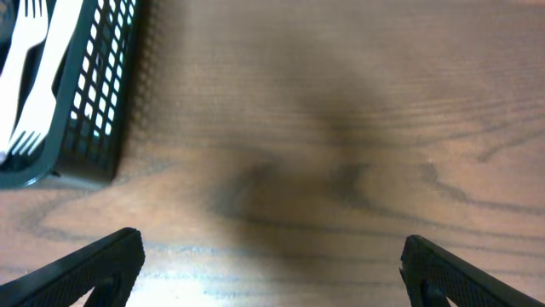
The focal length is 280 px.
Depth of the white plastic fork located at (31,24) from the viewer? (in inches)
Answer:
9.4 inches
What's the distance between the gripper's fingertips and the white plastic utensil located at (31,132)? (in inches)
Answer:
8.7 inches
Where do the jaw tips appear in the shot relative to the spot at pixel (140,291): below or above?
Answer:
above
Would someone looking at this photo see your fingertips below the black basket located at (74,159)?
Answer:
yes
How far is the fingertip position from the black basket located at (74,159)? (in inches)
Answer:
5.2 inches
